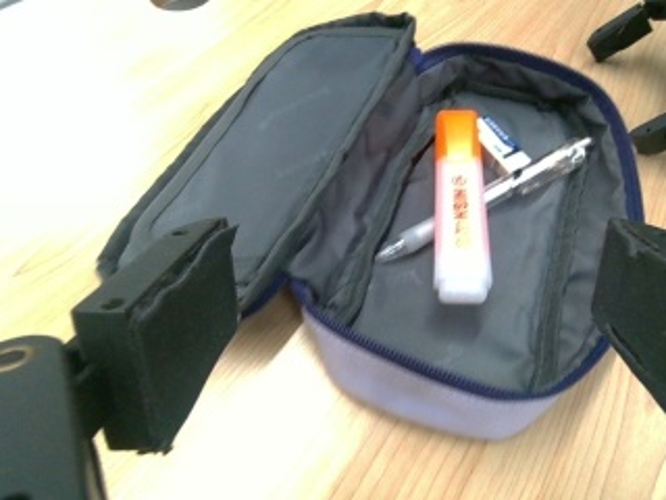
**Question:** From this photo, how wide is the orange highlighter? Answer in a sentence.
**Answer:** The estimated width of the orange highlighter is 2.3 centimeters.

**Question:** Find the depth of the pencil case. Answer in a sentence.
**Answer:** The distance between the lens and the pencil case is 22.4 centimeters.

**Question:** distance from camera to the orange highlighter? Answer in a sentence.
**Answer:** Seen from the camera, the orange highlighter lies at a depth of 19.8 centimeters.

